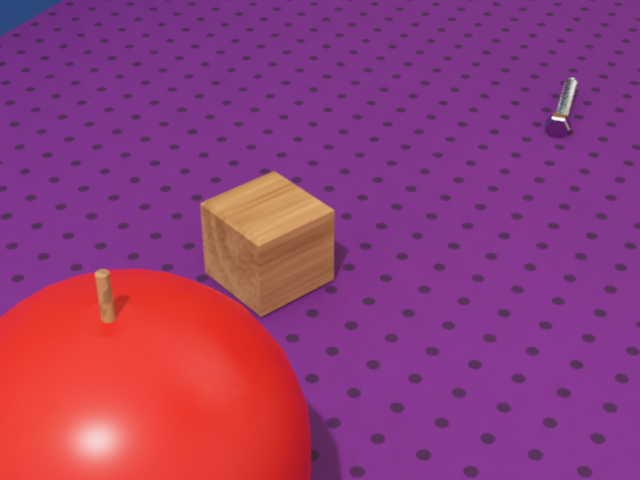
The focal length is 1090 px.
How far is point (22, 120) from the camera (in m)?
0.39
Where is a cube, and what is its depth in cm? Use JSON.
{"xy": [268, 242], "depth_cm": 28.7}
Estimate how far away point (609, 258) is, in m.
0.32
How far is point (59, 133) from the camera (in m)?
0.38
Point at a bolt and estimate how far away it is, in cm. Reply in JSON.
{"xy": [561, 114], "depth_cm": 37.9}
